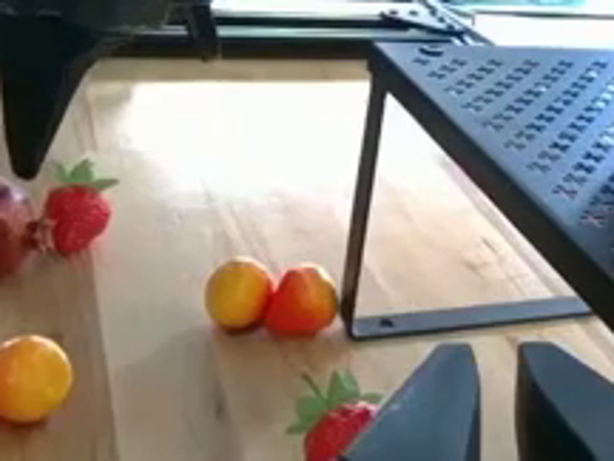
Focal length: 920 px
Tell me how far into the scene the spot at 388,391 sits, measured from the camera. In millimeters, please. about 387 mm
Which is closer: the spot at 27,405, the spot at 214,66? the spot at 27,405
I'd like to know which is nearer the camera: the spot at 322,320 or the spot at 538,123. the spot at 538,123
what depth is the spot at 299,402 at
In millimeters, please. about 376 mm
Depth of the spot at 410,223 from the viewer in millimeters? about 528 mm
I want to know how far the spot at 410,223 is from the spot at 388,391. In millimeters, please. about 160 mm
